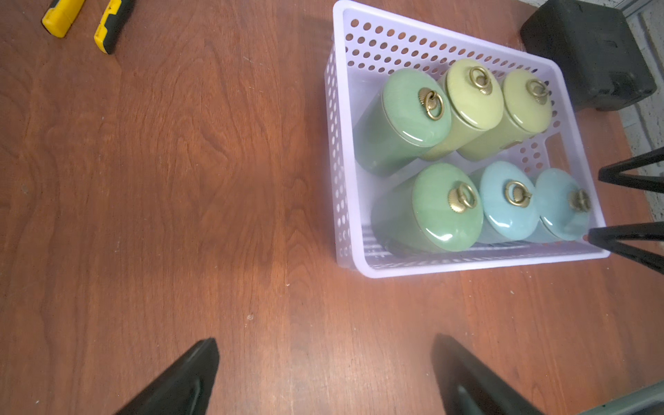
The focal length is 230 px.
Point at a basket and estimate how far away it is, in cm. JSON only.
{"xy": [384, 42], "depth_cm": 28.1}
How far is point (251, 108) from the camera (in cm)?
27.2
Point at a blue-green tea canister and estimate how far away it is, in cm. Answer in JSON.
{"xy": [506, 187], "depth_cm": 23.2}
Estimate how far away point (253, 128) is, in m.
0.267
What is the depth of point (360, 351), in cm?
25.2
